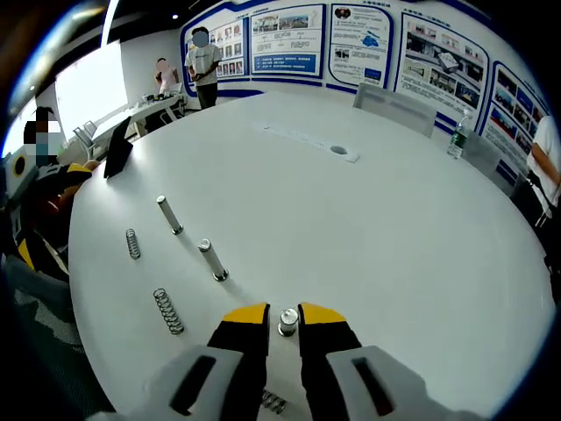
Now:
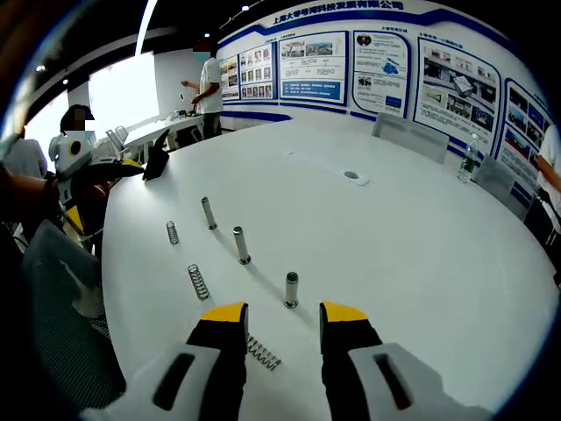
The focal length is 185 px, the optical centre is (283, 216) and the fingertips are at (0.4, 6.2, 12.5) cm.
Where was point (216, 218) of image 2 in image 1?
[183, 218]
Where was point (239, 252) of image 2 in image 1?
[212, 268]
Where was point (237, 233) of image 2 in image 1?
[205, 249]
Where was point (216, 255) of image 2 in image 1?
[186, 269]
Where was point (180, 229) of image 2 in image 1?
[141, 238]
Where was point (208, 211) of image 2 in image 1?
[168, 214]
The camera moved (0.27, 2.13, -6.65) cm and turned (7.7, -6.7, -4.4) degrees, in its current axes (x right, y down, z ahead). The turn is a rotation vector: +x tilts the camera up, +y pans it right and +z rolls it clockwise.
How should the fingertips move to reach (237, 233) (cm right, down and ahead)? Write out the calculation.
Match in image 1: (205, 249)
Lens distortion: small
With the camera's turn undone = (205, 249) rotated by (-7.7, 6.7, 4.4) degrees = (224, 268)
Parallax in y = 268 − 233 = 35 px
Pixels from centre = 268 − 216 = 52 px
Depth = (focal length × move down − pixels from centre × move ahead) / parallax = (185 × 2.13 − 52 × (-6.65)) / 35 = (394.05 − (-345.8)) / 35 = 739.85 / 35 = 21.1 cm
Right of the camera ≈ -5.5 cm
Down from the camera ≈ 2.0 cm
From the fingertips = (right, down, depth) − fingertips = (-5.5, 2.0, 21.1) − (0.4, 6.2, 12.5) = (-5.9, -4.2, 8.6) cm
Between the fingers? no
